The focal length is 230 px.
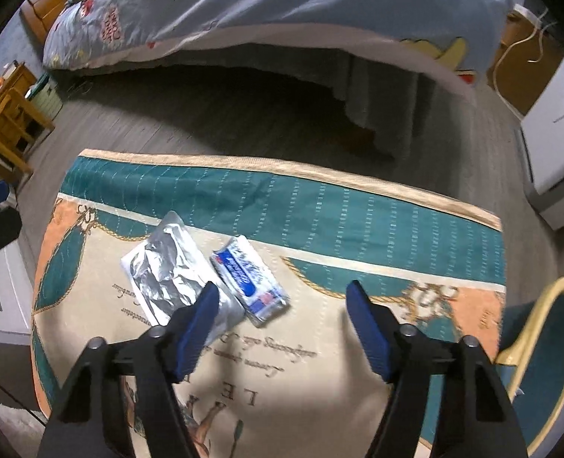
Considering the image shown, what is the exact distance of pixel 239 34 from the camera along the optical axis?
0.761 feet

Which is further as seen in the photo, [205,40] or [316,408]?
[205,40]

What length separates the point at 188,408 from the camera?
0.405ft

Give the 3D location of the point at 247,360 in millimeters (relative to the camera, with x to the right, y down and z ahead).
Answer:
(-23, 88, 135)

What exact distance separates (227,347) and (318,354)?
2.42 inches

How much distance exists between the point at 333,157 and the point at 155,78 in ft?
2.324

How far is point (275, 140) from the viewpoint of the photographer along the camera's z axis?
46.9cm

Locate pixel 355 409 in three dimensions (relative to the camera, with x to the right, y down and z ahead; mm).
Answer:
(50, 125, 117)

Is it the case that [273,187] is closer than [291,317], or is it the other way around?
[291,317]

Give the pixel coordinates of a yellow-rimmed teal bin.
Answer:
(548, 343)

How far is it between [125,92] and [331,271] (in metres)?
0.956

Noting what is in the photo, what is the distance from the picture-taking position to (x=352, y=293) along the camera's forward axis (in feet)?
0.360

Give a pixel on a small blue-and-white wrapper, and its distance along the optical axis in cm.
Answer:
(250, 280), 14.2 cm

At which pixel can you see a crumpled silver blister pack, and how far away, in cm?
(166, 269), 15.0 cm

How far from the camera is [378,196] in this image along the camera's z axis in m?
0.163

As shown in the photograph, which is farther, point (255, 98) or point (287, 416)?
point (255, 98)

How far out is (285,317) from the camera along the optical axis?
143mm

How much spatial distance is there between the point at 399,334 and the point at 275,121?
0.507 meters

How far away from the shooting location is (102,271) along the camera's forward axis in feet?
0.525

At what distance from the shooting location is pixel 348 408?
0.118 metres
